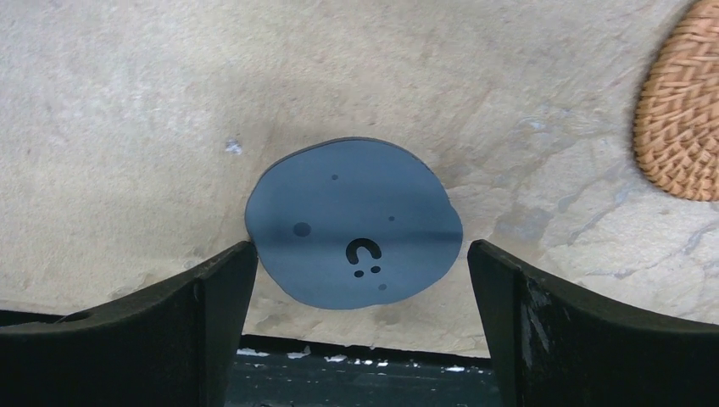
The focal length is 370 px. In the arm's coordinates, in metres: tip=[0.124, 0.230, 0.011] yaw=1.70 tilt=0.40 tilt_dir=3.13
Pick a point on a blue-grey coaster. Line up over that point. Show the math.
Blue-grey coaster: pixel (354, 222)
Going straight down, the gripper lands at: (362, 247)
Gap right in the image ≈ -0.003 m
Gap up in the image ≈ 0.013 m
Image right, in the arm's axes = (cos(yaw), sin(yaw)) = (cos(1.70), sin(1.70)) = (-0.129, 0.992)
Image up, in the arm's axes = (-sin(yaw), cos(yaw)) = (-0.992, -0.129)
Move = gap right × image right + gap up × image up = -0.003 × (-0.129, 0.992) + 0.013 × (-0.992, -0.129) = (-0.013, -0.005) m
Target = tip + move = (0.124, 0.230) + (-0.013, -0.005) = (0.111, 0.225) m
Length of the move = √((-0.013)² + (-0.005)²) = 0.014 m
Already lined up (within 0.02 m)? 0.014 < 0.02, so yes
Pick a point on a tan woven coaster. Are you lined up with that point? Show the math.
Tan woven coaster: pixel (682, 127)
Going straight down, the gripper lands at: (362, 247)
Gap right in the image ≈ 0.120 m
Gap up in the image ≈ 0.046 m
Image right, in the arm's axes = (cos(yaw), sin(yaw)) = (cos(1.70), sin(1.70)) = (-0.129, 0.992)
Image up, in the arm's axes = (-sin(yaw), cos(yaw)) = (-0.992, -0.129)
Move = gap right × image right + gap up × image up = 0.120 × (-0.129, 0.992) + 0.046 × (-0.992, -0.129) = (-0.061, 0.113) m
Target = tip + move = (0.124, 0.230) + (-0.061, 0.113) = (0.063, 0.343) m
Length of the move = √((-0.061)² + 0.113²) = 0.128 m
Lined up (within 0.02 m)? 0.128 ≥ 0.02, so no
